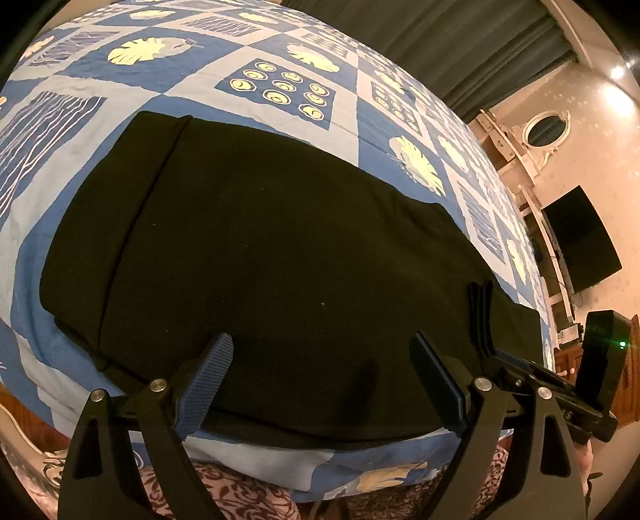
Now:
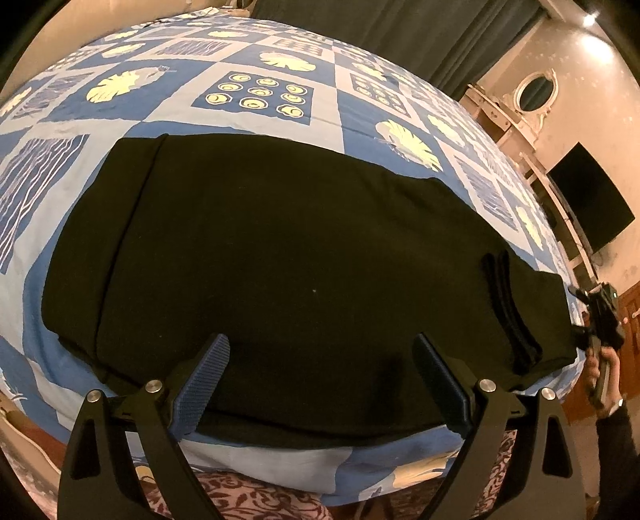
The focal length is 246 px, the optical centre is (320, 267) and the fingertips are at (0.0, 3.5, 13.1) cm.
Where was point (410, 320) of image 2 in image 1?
[400, 338]
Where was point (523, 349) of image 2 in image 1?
[494, 376]
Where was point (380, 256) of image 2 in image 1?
[383, 275]
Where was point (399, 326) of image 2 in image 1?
[391, 342]
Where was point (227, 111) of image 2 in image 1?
[250, 101]
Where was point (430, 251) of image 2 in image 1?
[425, 275]
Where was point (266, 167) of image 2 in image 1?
[289, 170]
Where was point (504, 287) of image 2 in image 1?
[482, 316]
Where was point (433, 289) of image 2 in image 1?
[424, 311]
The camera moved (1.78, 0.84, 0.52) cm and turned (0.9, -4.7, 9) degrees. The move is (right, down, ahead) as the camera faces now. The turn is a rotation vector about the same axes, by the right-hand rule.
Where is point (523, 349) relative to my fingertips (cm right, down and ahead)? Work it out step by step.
Same point in image 1: (494, 376)
Lens distortion: too large to triangulate
Depth by eye ≈ 17.0 cm
Right of the camera ≈ 20.0 cm
Down from the camera ≈ 8.0 cm
Offset = (right, down, depth) − fingertips = (20.0, 8.0, 17.0) − (0.0, 3.5, 13.1) = (20.0, 4.5, 3.9) cm
Between the fingers? no
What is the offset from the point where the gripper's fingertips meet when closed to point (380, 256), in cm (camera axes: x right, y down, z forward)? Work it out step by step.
Same point in image 1: (383, 275)
Lens distortion: small
Without the rotation = (383, 275) rotated by (-0.9, 4.7, -9) degrees = (406, 267)
Disparity in x = 406 − 380 = 26 px
Pixels from centre = 406 − 320 = 86 px
Depth = (focal length × move right − pixels from centre × move ahead) / disparity = (246 × 1.78 − 86 × 0.52) / 26 = (437.88 − 44.72) / 26 = 393.16 / 26 = 15.1 cm
Right of the camera = (x − centre x) × depth / focal length = (380 − 320) × 15.1 / 246 = 3.7 cm
Down from the camera = (y − centre y) × depth / focal length = (256 − 267) × 15.1 / 246 = -0.7 cm
Offset = (right, down, depth) − fingertips = (3.7, -0.7, 15.1) − (0.0, 3.5, 13.1) = (3.7, -4.2, 2.0) cm
Between the fingers? no
